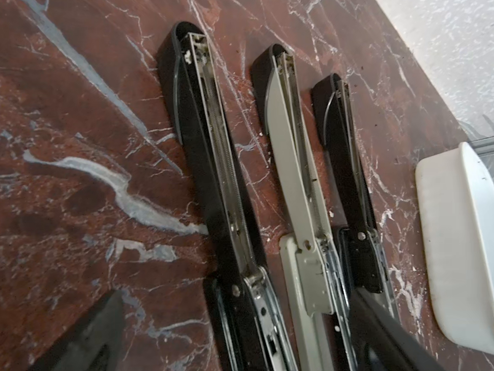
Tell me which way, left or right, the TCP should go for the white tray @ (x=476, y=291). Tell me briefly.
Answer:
From what I can see, right.
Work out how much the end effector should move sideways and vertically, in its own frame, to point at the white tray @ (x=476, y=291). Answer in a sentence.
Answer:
Go 265 mm right and 184 mm down.
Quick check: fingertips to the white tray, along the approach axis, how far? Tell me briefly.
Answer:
Roughly 143 mm.
